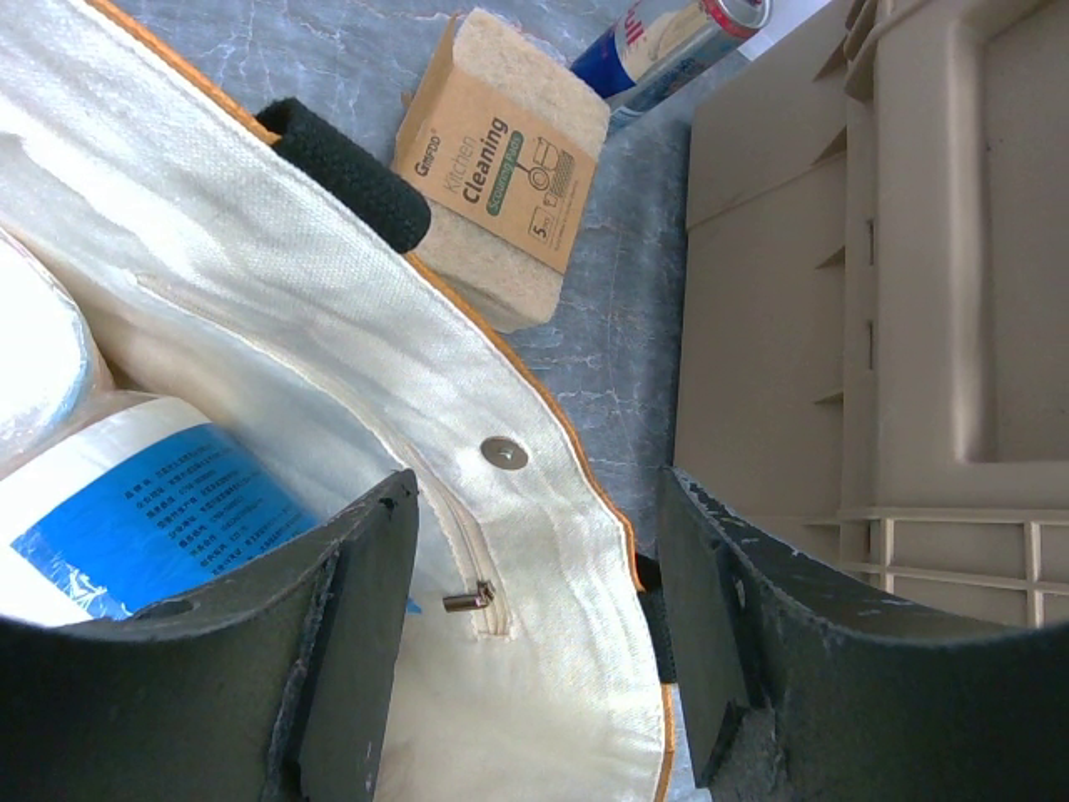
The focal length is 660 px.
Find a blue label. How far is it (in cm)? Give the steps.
Location: (191, 508)
Edge pixels: (52, 582), (263, 469)
Span in the image = √((263 − 52)² + (582 − 469)²) = 239 px
True span ≈ 6.5 cm
Depth = focal length × true span ÷ span in the image = 660 × 6.5 ÷ 239 = 17.9 cm
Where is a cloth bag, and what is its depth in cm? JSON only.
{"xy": [231, 288], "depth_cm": 14.4}
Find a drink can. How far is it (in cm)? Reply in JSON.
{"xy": [662, 42], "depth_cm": 35.8}
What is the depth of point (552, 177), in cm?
35.4
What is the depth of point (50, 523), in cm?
16.5
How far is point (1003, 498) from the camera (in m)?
0.200
